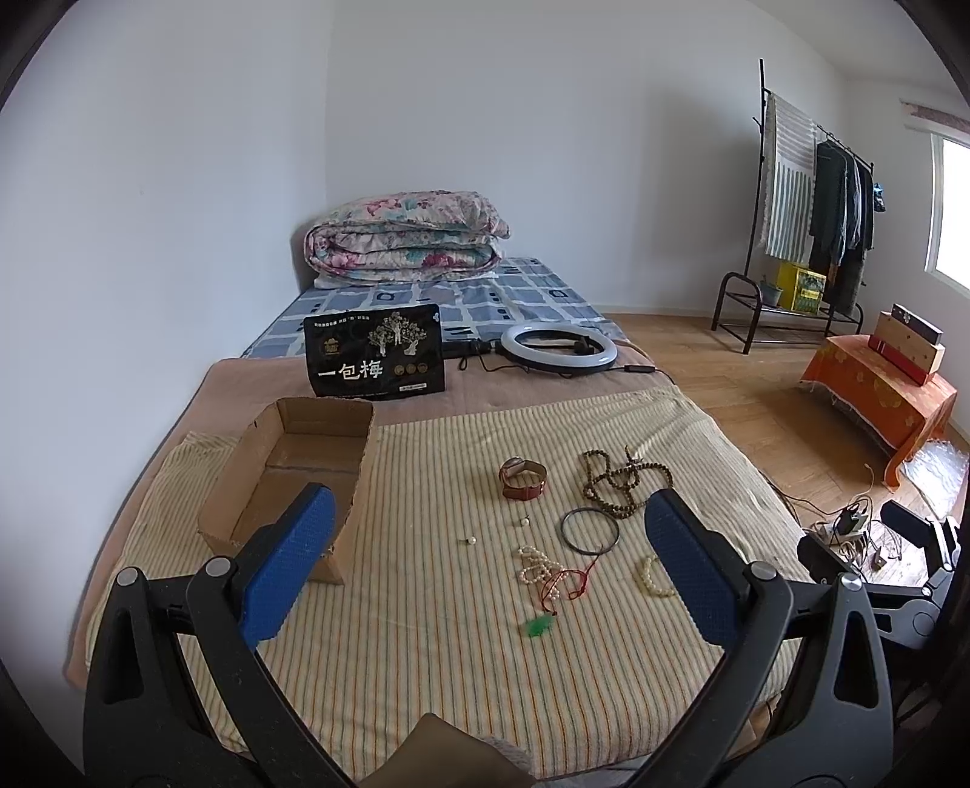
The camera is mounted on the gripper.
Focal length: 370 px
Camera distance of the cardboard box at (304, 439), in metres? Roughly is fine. 0.51 metres
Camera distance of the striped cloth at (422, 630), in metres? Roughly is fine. 0.29 metres
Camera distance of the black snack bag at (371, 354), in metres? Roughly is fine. 0.61 metres
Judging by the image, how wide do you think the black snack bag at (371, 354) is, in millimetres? 152 millimetres
